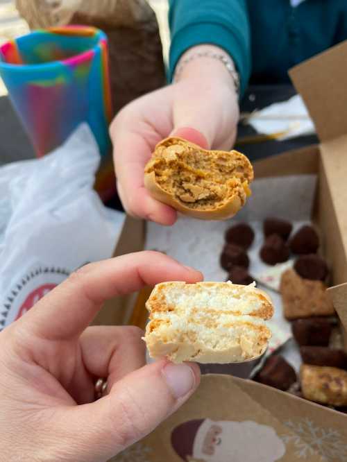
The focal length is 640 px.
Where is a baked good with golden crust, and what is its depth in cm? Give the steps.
Position in the image: (207, 322)
Opposite edges: (148, 322), (271, 317)
Size in the image = sqrt((271 - 148)^2 + (322 - 317)^2) = 123 px
Physical size: about 5.1 cm
Depth = focal length * physical size / size in the image = 640 * 5.1 / 123 = 26.5 cm
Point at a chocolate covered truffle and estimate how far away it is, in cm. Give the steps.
Position in the image: (277, 373)
Opposite edges: (261, 370), (295, 378)
Size in the image = sqrt((295 - 261)^2 + (378 - 370)^2) = 35 px
Physical size: about 2.1 cm
Depth = focal length * physical size / size in the image = 640 * 2.1 / 35 = 38.4 cm
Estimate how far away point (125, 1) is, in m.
0.435
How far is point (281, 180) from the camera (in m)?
0.454
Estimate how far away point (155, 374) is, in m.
0.269
